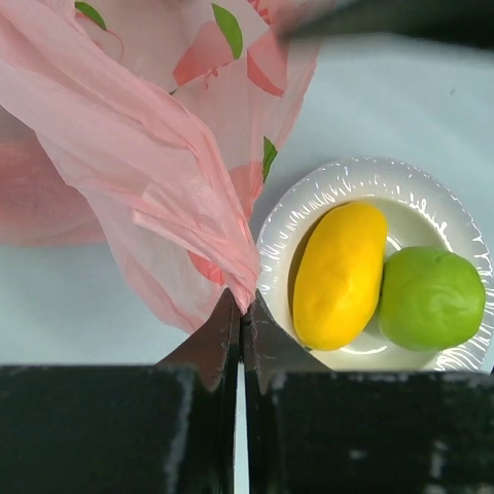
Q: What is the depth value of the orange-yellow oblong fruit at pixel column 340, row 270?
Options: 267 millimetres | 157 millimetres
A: 267 millimetres
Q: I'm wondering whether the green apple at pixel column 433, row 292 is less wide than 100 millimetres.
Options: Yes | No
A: Yes
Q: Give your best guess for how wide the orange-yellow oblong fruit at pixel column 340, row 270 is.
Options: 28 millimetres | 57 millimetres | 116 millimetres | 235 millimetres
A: 57 millimetres
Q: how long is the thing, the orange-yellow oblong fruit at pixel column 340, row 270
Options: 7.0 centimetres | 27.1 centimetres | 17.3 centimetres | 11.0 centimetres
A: 11.0 centimetres
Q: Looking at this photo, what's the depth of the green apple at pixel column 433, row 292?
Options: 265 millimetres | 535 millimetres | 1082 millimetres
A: 265 millimetres
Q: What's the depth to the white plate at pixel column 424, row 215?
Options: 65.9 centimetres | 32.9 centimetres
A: 32.9 centimetres
